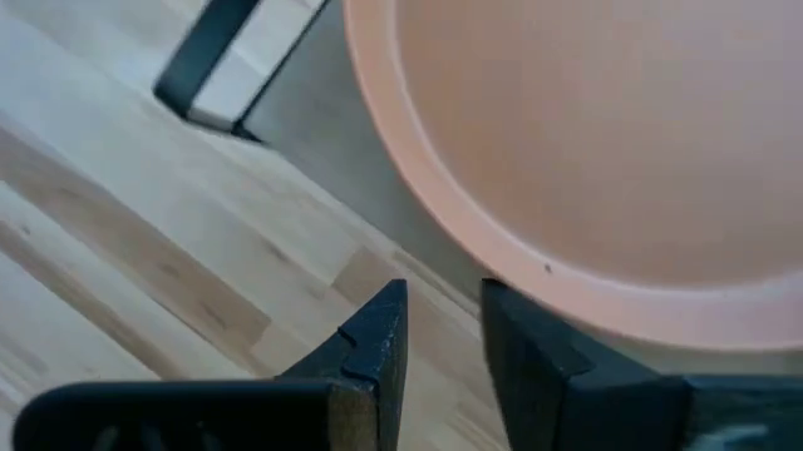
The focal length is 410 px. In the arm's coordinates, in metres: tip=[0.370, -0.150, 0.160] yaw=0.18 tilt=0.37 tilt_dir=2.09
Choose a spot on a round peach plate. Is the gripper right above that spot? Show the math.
Round peach plate: pixel (602, 150)
Going straight down, the gripper lands at: (451, 284)
Gap right in the image ~ 0.044 m
Gap up in the image ~ 0.041 m
Image right, in the arm's axes = (cos(yaw), sin(yaw)) = (cos(0.18), sin(0.18)) = (0.984, 0.179)
Image up, in the arm's axes = (-sin(yaw), cos(yaw)) = (-0.179, 0.984)
Move = gap right * image right + gap up * image up = 0.044 * (0.984, 0.179) + 0.041 * (-0.179, 0.984) = (0.036, 0.048) m
Target = tip + move = (0.370, -0.150) + (0.036, 0.048) = (0.406, -0.102) m
Distance to move = sqrt(0.036**2 + 0.048**2) = 0.060 m
Lined up (within 0.02 m)? 0.060 >= 0.02, so no
